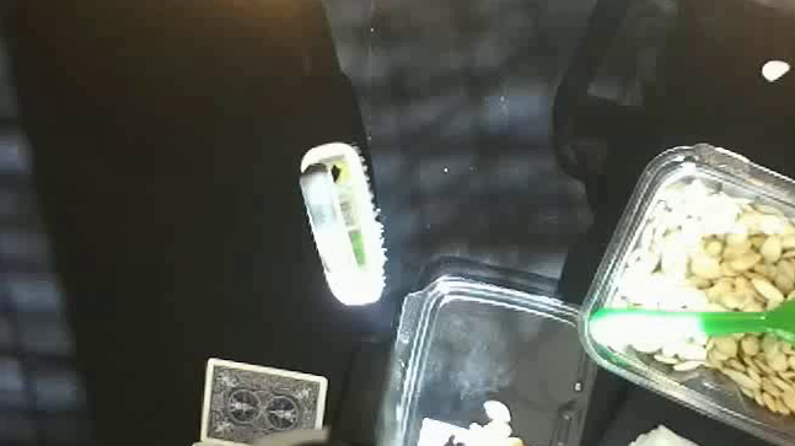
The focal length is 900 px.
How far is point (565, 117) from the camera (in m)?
0.589
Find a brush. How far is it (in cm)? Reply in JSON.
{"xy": [343, 225], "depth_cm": 53.9}
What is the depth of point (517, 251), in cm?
60.3
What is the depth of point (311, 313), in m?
0.632
